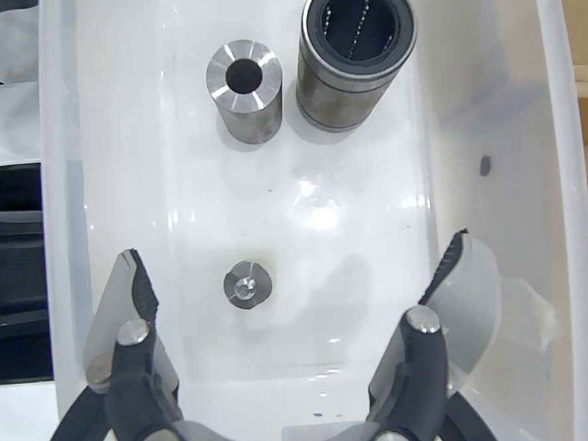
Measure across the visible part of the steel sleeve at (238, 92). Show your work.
True size ≈ 3.6 cm
Edge pixels: (208, 92), (281, 92)
Size in the image = 281 − 208 = 73 px
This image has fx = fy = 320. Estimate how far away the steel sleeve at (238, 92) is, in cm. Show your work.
Depth = focal length × true size / size in the image = 320 × 3.6 / 73 = 15.8 cm
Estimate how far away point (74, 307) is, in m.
0.11
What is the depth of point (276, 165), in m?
0.20
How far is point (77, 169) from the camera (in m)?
0.12
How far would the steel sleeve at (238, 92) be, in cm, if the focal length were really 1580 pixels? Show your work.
Depth = focal length × true size / size in the image = 1580 × 3.6 / 73 = 77.9 cm
